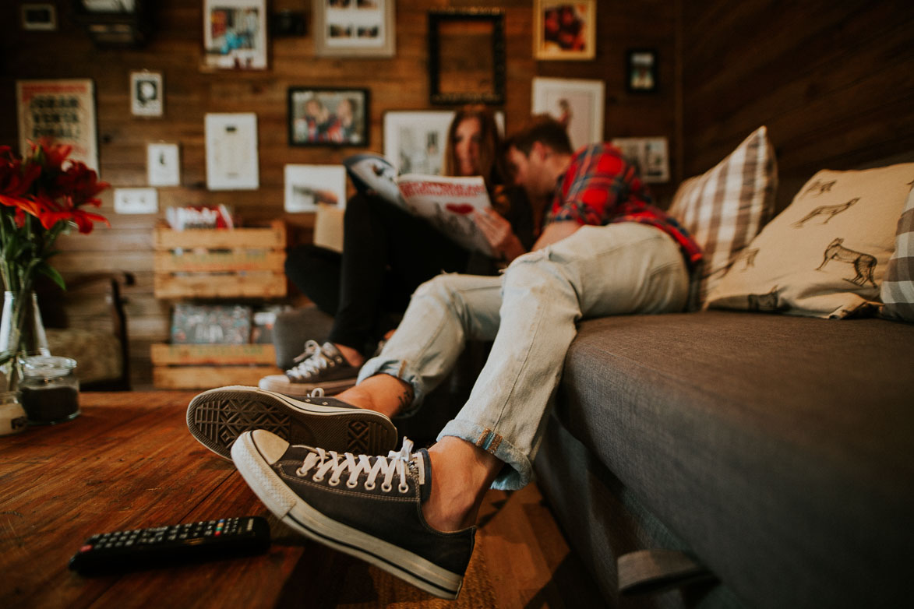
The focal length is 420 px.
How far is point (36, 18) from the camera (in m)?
2.068
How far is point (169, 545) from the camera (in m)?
0.401
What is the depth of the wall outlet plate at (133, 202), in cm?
214.8
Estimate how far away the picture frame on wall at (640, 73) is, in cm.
217.2
